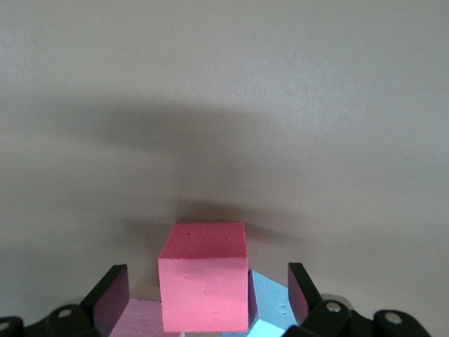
(1) For a student exercise: find the displacement, in the gripper frame, from the fingertips to the light blue block. Report lengths in mm.
Solution: Right 45 mm, down 55 mm, forward 33 mm
